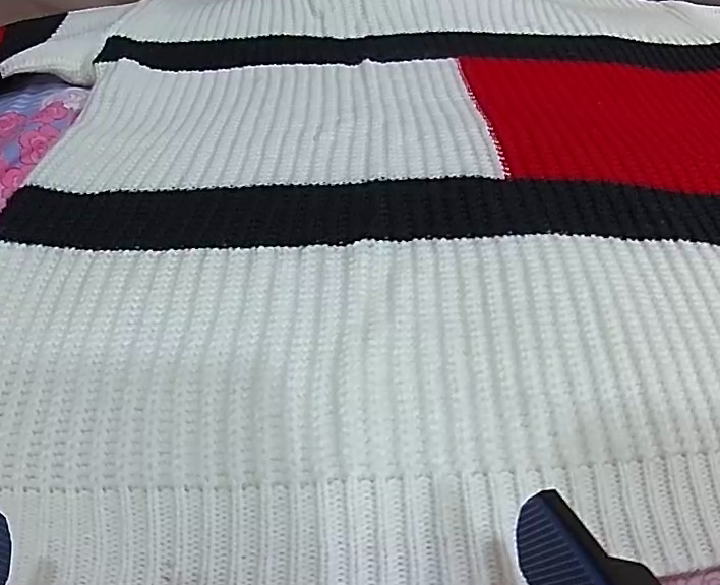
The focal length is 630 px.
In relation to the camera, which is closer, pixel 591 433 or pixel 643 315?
pixel 591 433

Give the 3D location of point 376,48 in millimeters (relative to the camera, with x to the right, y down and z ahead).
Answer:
(14, -155, 378)

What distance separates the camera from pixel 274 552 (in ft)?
0.456

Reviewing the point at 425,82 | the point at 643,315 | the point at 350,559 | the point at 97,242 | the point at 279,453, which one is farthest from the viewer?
the point at 425,82

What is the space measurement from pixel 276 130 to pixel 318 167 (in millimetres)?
43

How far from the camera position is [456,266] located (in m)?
0.215

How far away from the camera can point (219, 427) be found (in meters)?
0.163

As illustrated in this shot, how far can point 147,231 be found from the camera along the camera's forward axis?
9.04 inches

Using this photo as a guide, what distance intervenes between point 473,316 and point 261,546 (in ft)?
0.318

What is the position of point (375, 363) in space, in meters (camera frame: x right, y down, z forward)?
(0.005, 0.021, 0.182)

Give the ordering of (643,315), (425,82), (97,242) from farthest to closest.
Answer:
(425,82) → (97,242) → (643,315)

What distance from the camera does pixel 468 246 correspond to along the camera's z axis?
0.732ft

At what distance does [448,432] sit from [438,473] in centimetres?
1.3

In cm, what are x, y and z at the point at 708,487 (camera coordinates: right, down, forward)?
(9.9, 5.2, 15.0)

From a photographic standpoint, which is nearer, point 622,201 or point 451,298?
point 451,298

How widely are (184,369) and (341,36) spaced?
298mm

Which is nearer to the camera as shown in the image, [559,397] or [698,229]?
[559,397]

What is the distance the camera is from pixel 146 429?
162 mm

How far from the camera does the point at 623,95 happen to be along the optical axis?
328 millimetres

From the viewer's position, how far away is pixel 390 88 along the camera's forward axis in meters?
0.333

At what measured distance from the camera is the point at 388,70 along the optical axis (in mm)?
351

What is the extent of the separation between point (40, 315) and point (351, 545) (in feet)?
0.427

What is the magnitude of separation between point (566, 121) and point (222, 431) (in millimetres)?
236
